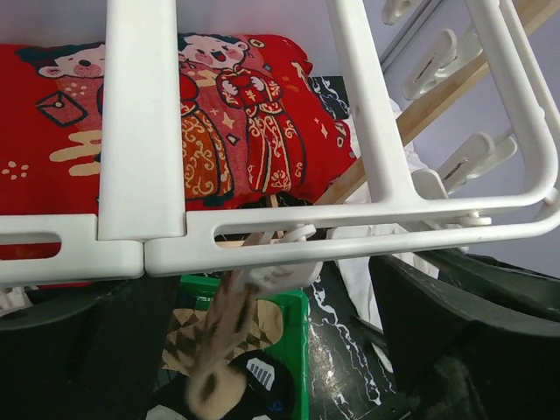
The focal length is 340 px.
Q1. With pixel x growing to the right, is the gripper's x-coordinate smaller or larger than the white clip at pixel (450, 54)'s in the camera image?
A1. smaller

Q2. In an image editor, if I drag the white clip horizontally until it overlaps the gripper, which direction, right or left, do I drag?
A2. left

